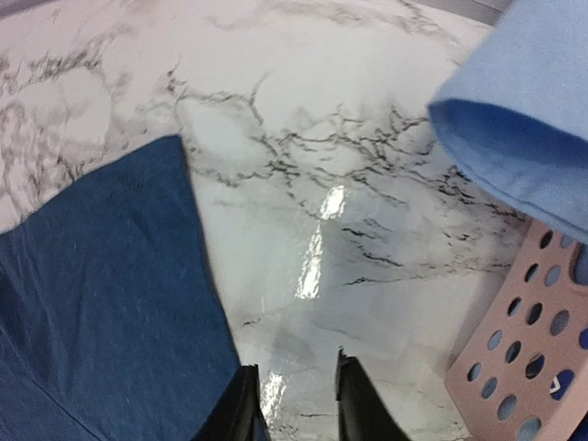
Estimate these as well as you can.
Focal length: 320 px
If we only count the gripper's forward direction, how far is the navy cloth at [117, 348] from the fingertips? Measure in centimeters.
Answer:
4.0 cm
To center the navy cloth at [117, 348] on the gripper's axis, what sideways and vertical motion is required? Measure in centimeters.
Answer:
9.4 cm left; 4.1 cm down
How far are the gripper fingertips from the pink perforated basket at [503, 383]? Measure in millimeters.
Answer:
71 mm
